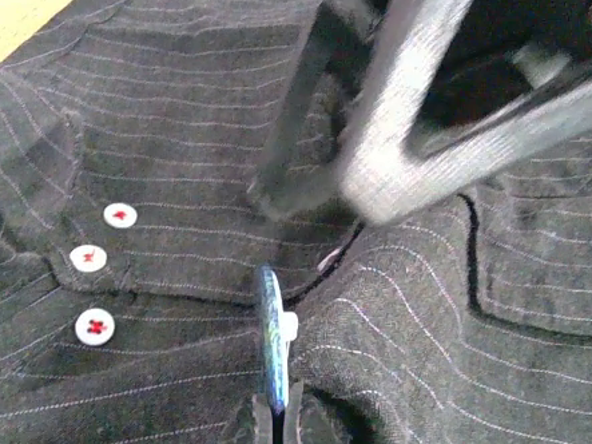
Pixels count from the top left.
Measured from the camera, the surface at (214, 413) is 14.4 cm away.
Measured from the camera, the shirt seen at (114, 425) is 13.8 cm away.
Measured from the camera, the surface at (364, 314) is 14.7 cm away.
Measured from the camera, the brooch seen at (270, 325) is 9.7 cm away.
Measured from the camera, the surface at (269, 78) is 24.1 cm away.
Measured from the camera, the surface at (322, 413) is 8.3 cm away.
